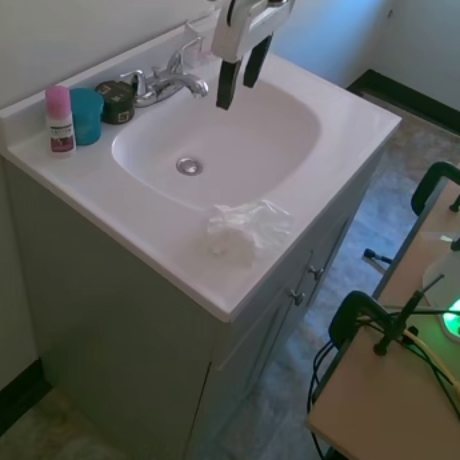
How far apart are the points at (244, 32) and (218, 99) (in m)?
0.13
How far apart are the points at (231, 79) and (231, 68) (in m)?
0.02
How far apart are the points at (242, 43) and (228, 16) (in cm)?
4.2
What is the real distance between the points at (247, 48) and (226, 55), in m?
0.04
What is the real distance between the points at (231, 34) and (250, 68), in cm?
17.4
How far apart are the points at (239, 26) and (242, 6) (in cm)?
2.3
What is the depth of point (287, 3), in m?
0.75
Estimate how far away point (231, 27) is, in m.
0.63
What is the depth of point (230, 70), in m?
0.70
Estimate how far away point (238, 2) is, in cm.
61.2
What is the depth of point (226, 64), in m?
0.70
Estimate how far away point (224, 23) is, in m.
0.63
